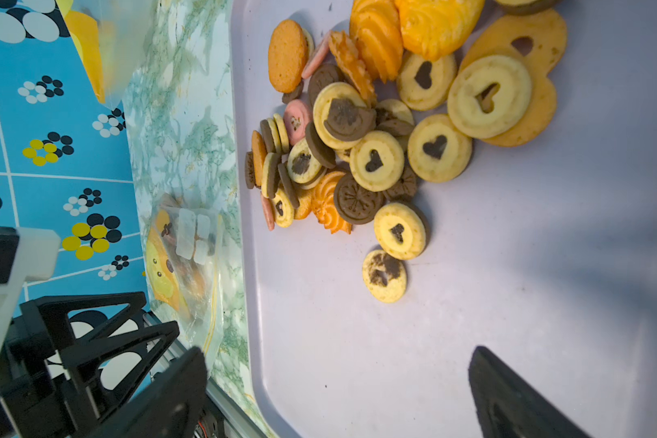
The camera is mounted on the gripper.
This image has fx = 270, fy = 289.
If this photo were rotated a quarter turn clockwise, which part would the tray located at (573, 213) end up in, top or bottom?
Answer:
bottom
Rotate the picture 90 degrees clockwise: which edge, top or bottom, is the ziploc bag located at (183, 254) now closer to?
Answer:
top
